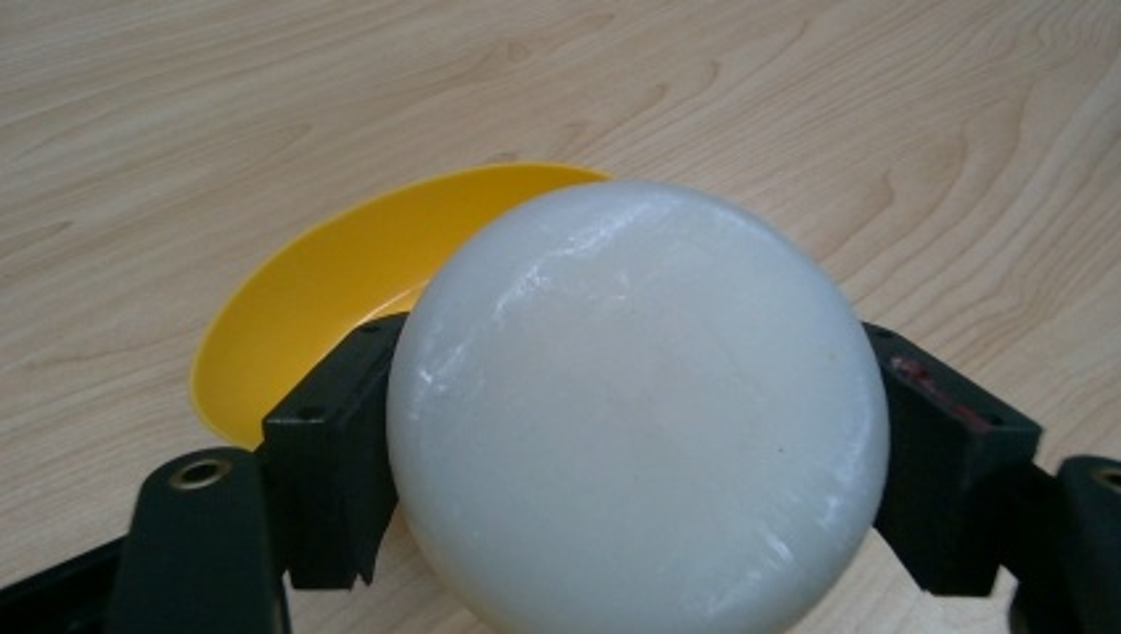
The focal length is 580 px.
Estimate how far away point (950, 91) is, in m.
0.279
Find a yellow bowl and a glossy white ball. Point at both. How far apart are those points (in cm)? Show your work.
Yellow bowl: pixel (352, 270), depth: about 16.7 cm
Glossy white ball: pixel (641, 413), depth: about 5.9 cm
Offset in the image plane: about 7.3 cm
Depth offset = 16.7 - 5.9 = 10.8 cm
Total distance = sqrt(offset in the image plane^2 + depth offset^2) = sqrt(7.3^2 + 10.8^2) = 13.0 cm
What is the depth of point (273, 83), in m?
0.264
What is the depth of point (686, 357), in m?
0.060
